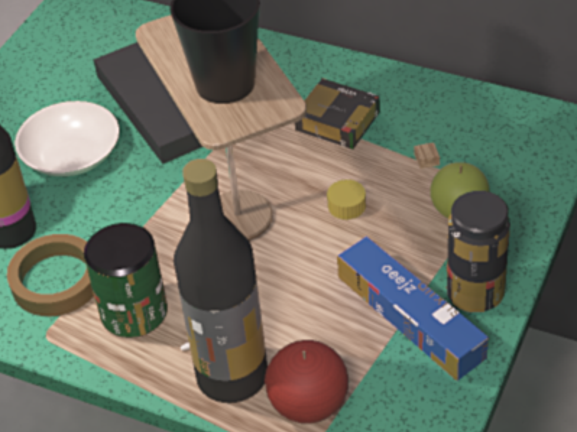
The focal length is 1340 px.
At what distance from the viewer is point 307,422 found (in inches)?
52.49

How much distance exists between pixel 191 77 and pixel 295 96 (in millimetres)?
113

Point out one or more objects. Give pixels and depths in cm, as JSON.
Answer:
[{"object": "block", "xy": [427, 155], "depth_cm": 158.8}, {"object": "bottle", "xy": [219, 294], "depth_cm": 125.8}, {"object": "can", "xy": [126, 279], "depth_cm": 137.9}, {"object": "bowl", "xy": [67, 137], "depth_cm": 166.8}]

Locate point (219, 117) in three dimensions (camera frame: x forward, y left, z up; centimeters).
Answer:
(134.1, 6.9, 9.8)

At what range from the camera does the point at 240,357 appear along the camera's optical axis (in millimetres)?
1335

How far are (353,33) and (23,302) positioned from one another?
0.665 metres

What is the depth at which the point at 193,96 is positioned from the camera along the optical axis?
1.365m

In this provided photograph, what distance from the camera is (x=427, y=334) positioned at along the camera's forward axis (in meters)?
1.383

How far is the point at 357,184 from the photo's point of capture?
1.555 metres

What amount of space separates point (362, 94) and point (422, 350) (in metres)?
0.379

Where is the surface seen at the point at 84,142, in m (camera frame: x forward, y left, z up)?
(1.660, 0.250, 0.091)

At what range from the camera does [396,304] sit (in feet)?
4.626

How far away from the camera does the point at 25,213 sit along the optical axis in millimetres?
1532

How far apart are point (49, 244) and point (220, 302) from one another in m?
0.332

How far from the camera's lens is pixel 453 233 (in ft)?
4.499
